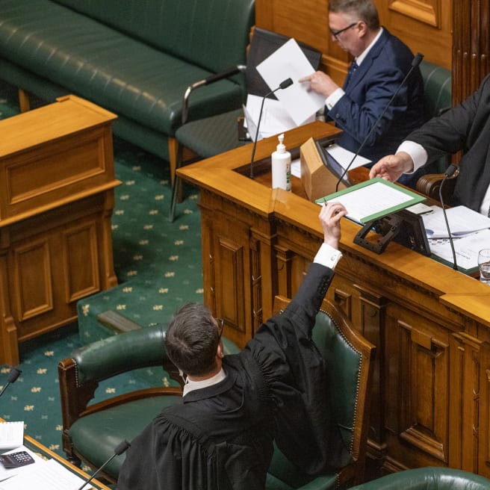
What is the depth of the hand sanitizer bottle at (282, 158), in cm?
878.9
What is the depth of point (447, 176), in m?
7.664
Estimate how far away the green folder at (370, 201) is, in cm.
772.3
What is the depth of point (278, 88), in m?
9.289
